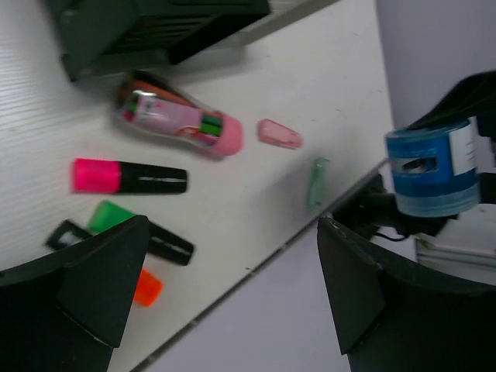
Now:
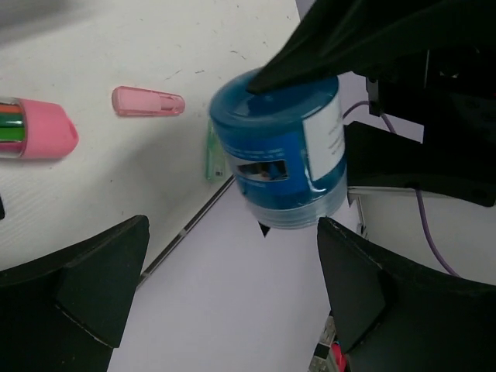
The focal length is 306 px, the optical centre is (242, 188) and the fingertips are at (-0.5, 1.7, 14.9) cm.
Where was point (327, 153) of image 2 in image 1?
[464, 158]
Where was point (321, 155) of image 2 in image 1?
[460, 158]
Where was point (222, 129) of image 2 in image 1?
[396, 140]
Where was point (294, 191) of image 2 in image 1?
[441, 181]
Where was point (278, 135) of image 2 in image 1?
[434, 139]
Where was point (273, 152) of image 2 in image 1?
[430, 150]
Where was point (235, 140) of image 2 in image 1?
[405, 145]
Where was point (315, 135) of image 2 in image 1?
[457, 142]
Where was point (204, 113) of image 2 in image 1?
[312, 152]
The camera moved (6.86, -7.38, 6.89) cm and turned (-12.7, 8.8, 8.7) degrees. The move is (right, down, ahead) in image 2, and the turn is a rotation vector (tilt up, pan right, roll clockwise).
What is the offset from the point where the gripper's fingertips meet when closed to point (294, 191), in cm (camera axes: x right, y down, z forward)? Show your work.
Same point in image 1: (441, 181)
Lens distortion: small
Corrected for the turn = (441, 181) rotated by (12.7, -8.8, -8.7) degrees = (378, 89)
Disparity in y = 89 - 191 = -102 px
Pixels from centre = 89 - 188 = -99 px
Depth = (focal length × move down - pixels from centre × move ahead) / disparity = (306 × (-7.38) - (-99) × 6.89) / (-102) = (-2258.28 - (-682.11)) / (-102) = -1576.17 / (-102) = 15.5 cm
Right of the camera = (x - centre x) × depth / focal length = (294 - 242) × 15.5 / 306 = 2.6 cm
Down from the camera = (y - centre y) × depth / focal length = (191 - 188) × 15.5 / 306 = 0.2 cm
From the fingertips = (right, down, depth) - fingertips = (2.6, 0.2, 15.5) - (-0.5, 1.7, 14.9) = (3.1, -1.5, 0.6) cm
Would the fingertips close on that exact spot? no
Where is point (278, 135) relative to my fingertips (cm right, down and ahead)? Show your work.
Same point in image 1: (434, 139)
Lens distortion: small
Corrected for the turn = (434, 139) rotated by (12.7, -8.8, -8.7) degrees = (370, 47)
Disparity in x = 370 - 278 = 92 px
Pixels from centre = 370 - 242 = 128 px
Depth = (focal length × move right - pixels from centre × move ahead) / disparity = (306 × 6.86 - 128 × 6.89) / 92 = (2099.16 - 881.92) / 92 = 1217.24 / 92 = 13.2 cm
Right of the camera = (x - centre x) × depth / focal length = (278 - 242) × 13.2 / 306 = 1.6 cm
Down from the camera = (y - centre y) × depth / focal length = (135 - 188) × 13.2 / 306 = -2.3 cm
From the fingertips = (right, down, depth) - fingertips = (1.6, -2.3, 13.2) - (-0.5, 1.7, 14.9) = (2.1, -4.0, -1.7) cm
Would the fingertips close on that exact spot? no
